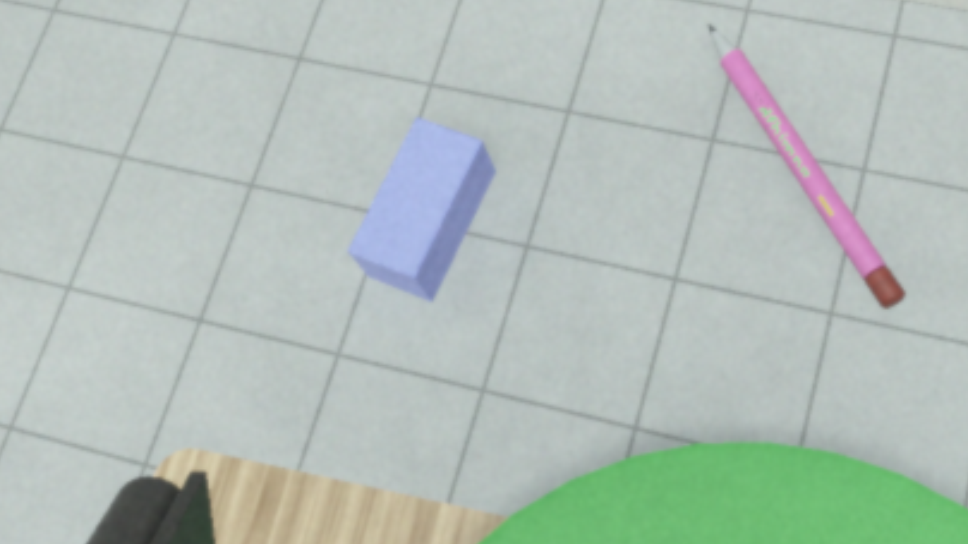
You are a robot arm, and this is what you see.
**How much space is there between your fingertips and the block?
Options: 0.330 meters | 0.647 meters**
0.330 meters

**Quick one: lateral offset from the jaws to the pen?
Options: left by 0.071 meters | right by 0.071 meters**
right by 0.071 meters

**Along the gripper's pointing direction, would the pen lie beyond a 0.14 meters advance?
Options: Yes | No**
Yes

